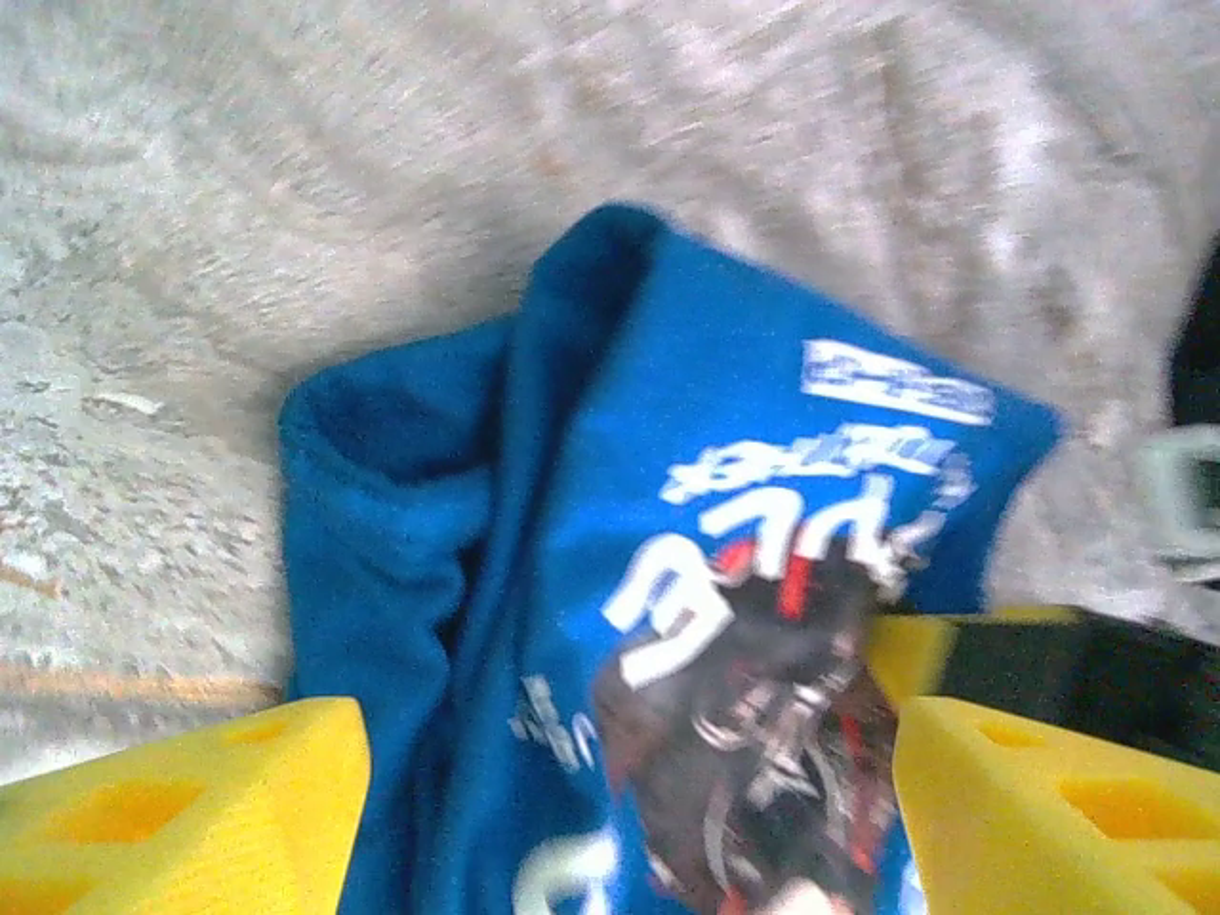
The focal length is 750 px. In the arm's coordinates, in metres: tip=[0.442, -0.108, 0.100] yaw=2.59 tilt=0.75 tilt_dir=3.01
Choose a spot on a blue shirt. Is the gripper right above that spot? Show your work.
Blue shirt: at (572, 494)
Where the gripper would land: (421, 608)
Error right in the image: about 0.027 m
Error up in the image: about 0.020 m
Image right, in the arm's axes = (cos(yaw), sin(yaw)) = (cos(2.59), sin(2.59)) = (-0.852, 0.524)
Image up, in the arm's axes = (-sin(yaw), cos(yaw)) = (-0.524, -0.852)
Move = error right * image right + error up * image up = 0.027 * (-0.852, 0.524) + 0.020 * (-0.524, -0.852) = (-0.033, -0.003) m
Goal = tip + move = (0.442, -0.108) + (-0.033, -0.003) = (0.409, -0.111) m
Distance to move = sqrt((-0.033)^2 + (-0.003)^2) = 0.033 m
Lined up (within 0.02 m)? 0.033 >= 0.02, so no
